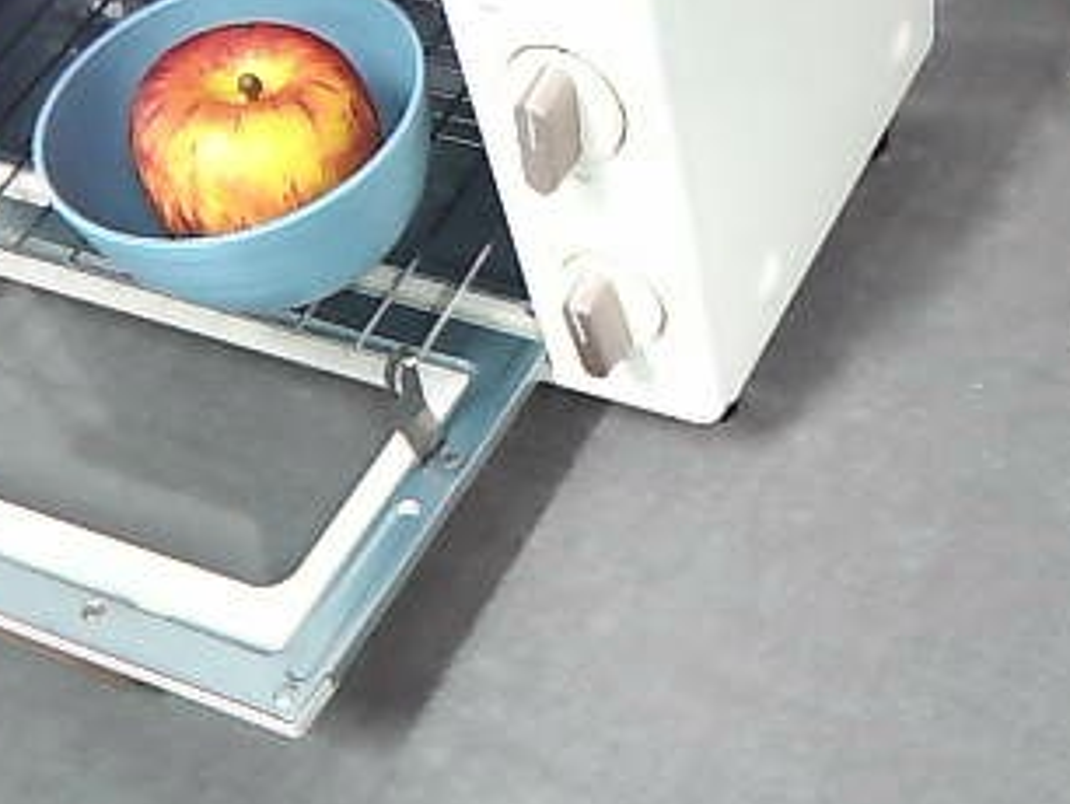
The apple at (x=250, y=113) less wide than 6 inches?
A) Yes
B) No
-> A)
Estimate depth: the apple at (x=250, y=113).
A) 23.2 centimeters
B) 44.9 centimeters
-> B)
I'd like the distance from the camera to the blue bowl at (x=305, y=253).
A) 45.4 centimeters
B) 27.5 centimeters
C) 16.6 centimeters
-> A)
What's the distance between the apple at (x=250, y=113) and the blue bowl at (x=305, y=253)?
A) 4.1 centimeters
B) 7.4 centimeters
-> A)
